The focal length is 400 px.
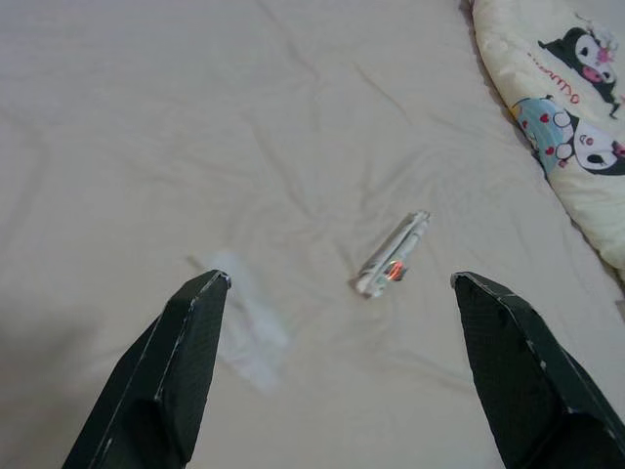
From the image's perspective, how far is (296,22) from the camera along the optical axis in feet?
1.885

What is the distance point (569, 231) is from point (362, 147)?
38.3 cm

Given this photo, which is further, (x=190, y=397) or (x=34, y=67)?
(x=34, y=67)

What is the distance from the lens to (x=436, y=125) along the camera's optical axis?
0.601 metres

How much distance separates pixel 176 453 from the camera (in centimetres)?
7.6

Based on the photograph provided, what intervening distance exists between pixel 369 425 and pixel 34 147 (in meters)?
0.380

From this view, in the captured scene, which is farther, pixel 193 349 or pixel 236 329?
pixel 236 329

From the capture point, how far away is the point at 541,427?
0.070m

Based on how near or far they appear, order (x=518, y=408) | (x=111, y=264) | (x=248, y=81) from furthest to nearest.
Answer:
(x=248, y=81) > (x=111, y=264) > (x=518, y=408)

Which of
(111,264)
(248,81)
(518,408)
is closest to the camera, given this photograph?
(518,408)

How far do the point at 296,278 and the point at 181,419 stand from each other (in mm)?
308

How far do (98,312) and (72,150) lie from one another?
0.152 m

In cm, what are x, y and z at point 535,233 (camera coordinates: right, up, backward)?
(33.1, -0.1, -58.6)

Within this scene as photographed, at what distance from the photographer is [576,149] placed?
0.626 m

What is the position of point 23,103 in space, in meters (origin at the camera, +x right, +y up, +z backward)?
(-0.261, 0.116, -0.355)

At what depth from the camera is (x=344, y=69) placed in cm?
56.8

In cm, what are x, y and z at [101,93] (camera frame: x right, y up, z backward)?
(-21.2, 13.8, -39.1)

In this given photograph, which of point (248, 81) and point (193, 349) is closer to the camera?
point (193, 349)

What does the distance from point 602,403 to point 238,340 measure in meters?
0.297

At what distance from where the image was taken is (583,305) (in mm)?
559

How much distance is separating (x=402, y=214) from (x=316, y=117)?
6.40 inches

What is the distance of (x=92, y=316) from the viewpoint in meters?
0.299

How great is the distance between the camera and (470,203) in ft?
1.795
